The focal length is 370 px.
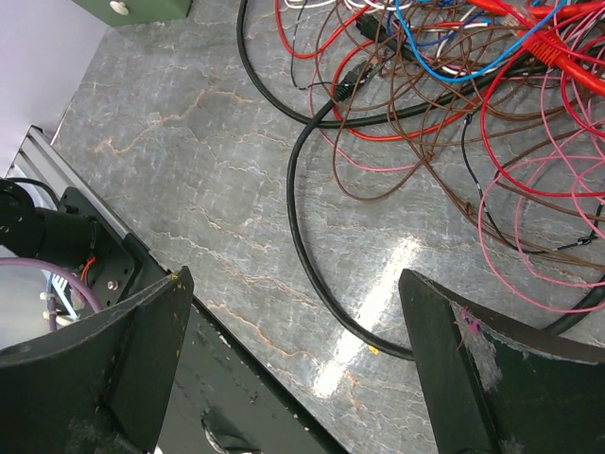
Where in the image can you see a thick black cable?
(295, 218)

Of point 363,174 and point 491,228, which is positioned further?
point 363,174

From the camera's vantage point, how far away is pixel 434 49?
26.2 cm

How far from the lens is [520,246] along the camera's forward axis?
205 mm

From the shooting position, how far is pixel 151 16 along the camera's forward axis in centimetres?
46.2

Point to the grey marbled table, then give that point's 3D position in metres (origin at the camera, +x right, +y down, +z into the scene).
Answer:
[217,170], at (-0.080, -0.055, 0.358)

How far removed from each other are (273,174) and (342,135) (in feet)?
0.23

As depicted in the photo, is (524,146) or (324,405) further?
(324,405)

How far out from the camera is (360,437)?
0.787 ft

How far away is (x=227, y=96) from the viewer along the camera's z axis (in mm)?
372

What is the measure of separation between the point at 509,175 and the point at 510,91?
0.06 m

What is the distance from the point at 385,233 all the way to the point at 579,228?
0.11 m

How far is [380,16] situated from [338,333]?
24.6 centimetres

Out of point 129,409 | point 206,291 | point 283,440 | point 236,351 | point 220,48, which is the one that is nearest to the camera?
point 129,409

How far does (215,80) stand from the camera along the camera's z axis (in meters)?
0.39

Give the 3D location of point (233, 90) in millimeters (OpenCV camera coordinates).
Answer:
(-67, -138, 369)

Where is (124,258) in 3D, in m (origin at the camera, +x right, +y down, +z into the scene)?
(-0.186, 0.032, 0.388)

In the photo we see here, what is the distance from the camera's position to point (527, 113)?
0.21 m

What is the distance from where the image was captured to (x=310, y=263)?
0.28m
